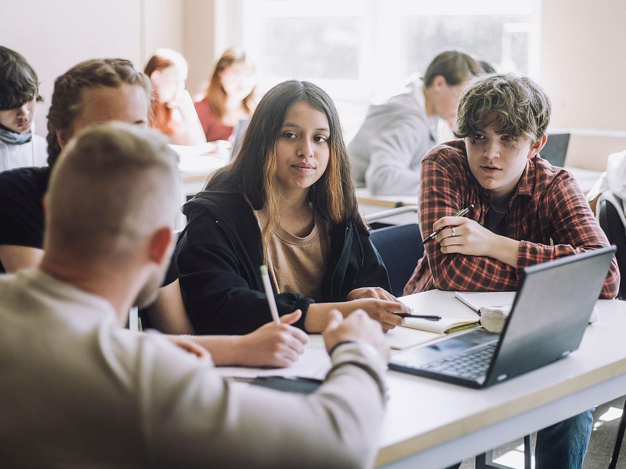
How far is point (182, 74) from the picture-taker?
4956 mm

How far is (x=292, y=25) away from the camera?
20.2 feet

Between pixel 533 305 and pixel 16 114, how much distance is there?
2.50m

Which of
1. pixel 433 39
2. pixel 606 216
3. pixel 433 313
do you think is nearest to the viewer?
pixel 433 313

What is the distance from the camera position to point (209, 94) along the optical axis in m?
5.42

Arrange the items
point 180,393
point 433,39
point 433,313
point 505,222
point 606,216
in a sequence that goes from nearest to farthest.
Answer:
point 180,393, point 433,313, point 505,222, point 606,216, point 433,39

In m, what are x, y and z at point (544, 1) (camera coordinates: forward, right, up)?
(4.51, 1.32, 1.33)

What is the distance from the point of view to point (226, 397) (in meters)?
0.79

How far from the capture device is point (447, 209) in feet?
6.69

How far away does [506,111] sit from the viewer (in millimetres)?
2006

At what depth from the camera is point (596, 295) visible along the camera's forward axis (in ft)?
4.57

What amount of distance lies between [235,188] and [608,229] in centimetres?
132

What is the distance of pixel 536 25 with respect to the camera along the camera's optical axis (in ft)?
15.3

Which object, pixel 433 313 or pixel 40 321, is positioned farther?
pixel 433 313

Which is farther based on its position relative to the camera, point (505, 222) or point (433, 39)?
point (433, 39)

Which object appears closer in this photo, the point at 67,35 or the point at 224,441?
the point at 224,441

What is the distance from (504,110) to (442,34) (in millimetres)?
3490

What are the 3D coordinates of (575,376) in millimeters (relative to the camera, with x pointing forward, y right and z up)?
(1324, 441, -239)

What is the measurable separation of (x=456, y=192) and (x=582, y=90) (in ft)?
8.68

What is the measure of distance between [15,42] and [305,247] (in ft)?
12.9

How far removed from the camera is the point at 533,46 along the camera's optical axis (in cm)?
469

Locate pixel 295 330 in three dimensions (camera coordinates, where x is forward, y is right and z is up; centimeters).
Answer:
(132, -3, -16)

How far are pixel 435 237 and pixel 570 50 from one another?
2851 mm
